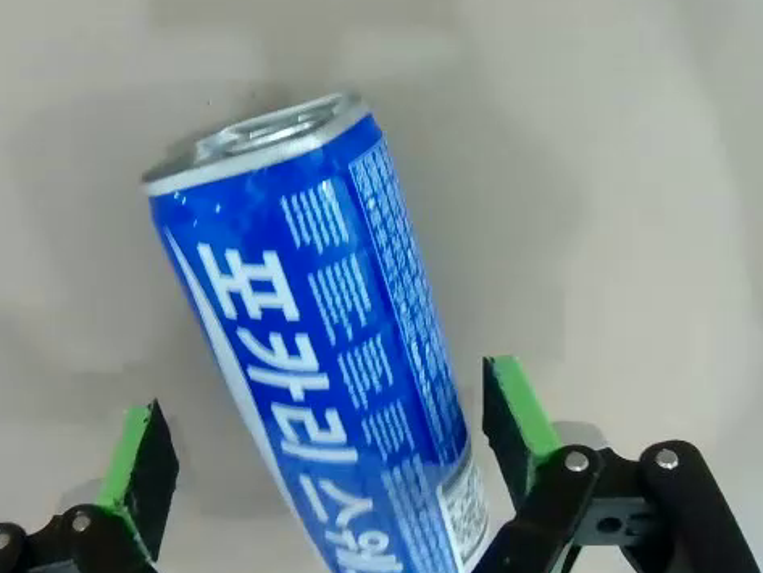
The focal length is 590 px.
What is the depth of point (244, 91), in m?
0.142
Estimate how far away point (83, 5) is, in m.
0.132
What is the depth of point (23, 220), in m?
0.145
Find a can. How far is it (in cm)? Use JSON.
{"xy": [279, 215], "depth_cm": 10.0}
